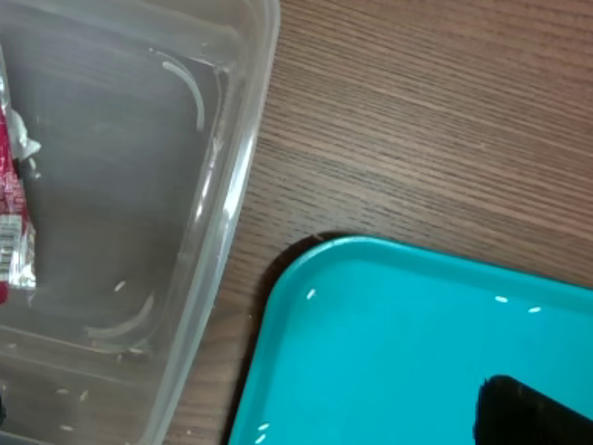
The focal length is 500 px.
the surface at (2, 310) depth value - 24.9cm.
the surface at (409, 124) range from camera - 27.9cm.
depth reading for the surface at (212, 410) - 27.1cm.
